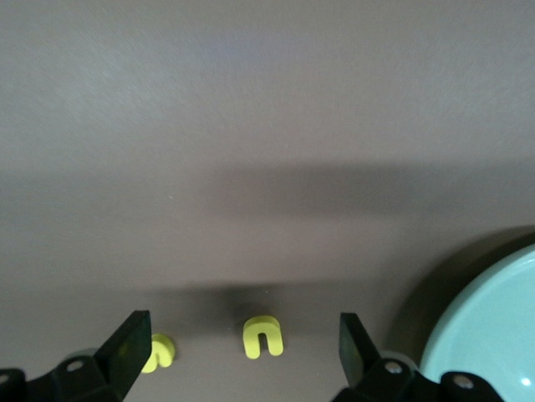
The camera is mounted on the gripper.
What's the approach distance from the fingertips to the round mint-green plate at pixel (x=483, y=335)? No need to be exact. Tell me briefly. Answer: Roughly 31 mm ahead of the tips.
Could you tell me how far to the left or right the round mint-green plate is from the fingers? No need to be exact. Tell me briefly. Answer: It comes to 144 mm to the right.
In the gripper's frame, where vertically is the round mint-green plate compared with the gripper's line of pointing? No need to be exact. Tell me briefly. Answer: Jog 27 mm down.
